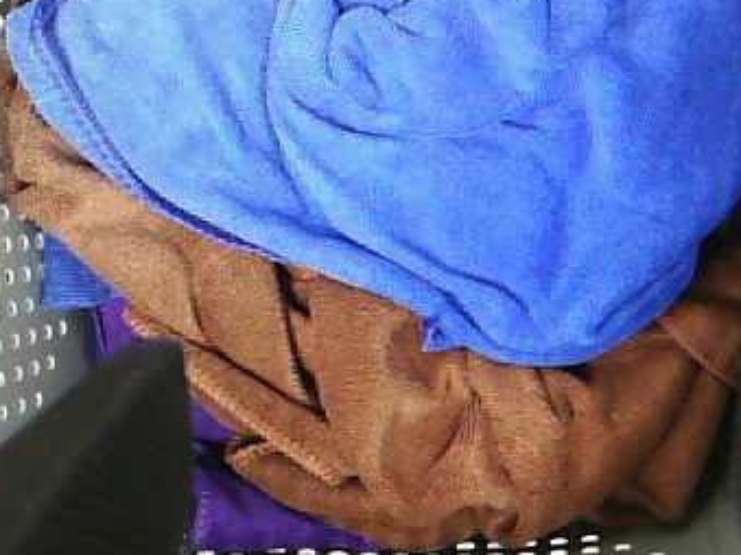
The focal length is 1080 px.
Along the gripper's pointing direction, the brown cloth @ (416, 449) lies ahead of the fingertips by 0.170 m.
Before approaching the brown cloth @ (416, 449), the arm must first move 0.010 m to the left and 0.134 m down.
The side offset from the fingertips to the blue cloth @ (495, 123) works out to 0.015 m to the right.
